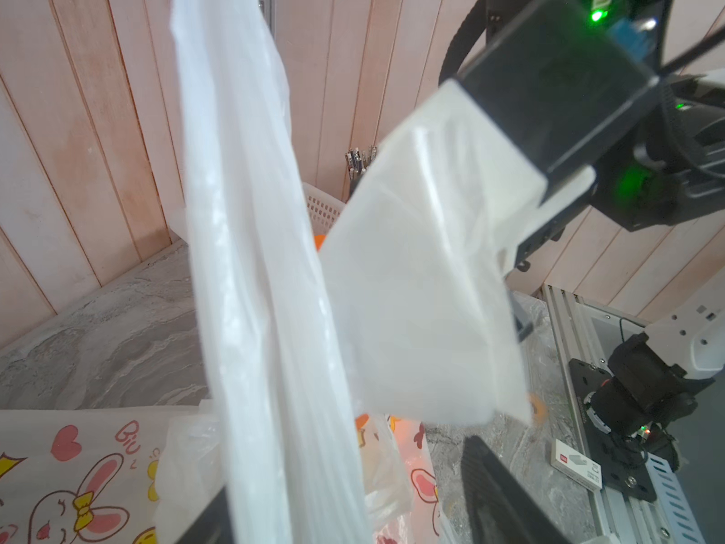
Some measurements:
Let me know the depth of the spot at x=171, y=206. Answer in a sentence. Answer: The spot at x=171, y=206 sits about 55.7 centimeters away.
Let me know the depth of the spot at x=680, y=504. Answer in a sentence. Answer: The spot at x=680, y=504 sits about 37.0 centimeters away.
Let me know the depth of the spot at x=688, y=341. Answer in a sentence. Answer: The spot at x=688, y=341 sits about 33.9 centimeters away.
